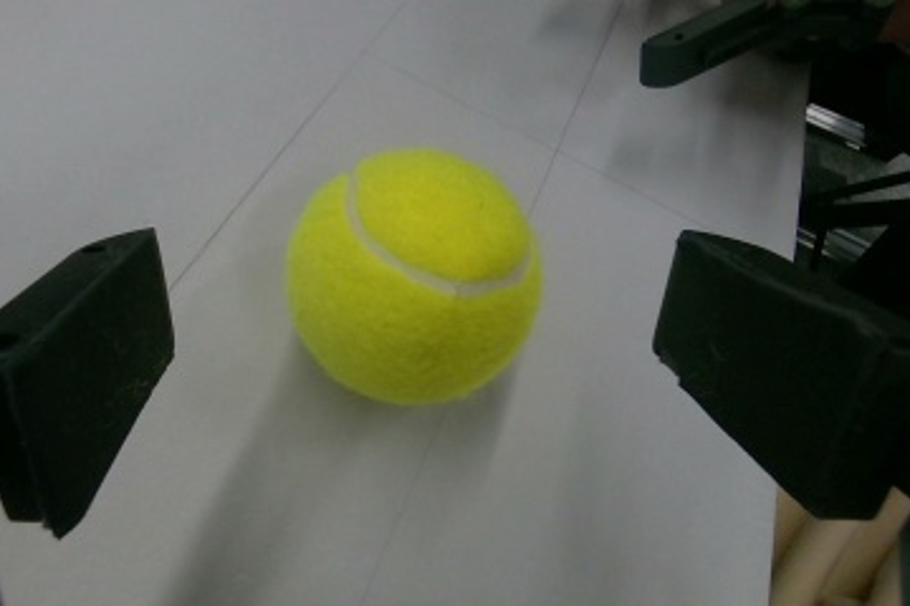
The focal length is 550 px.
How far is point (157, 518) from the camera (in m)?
0.140
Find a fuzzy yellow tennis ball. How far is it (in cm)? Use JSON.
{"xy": [413, 271], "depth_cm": 11.7}
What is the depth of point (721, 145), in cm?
25.5
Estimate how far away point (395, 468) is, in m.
0.158
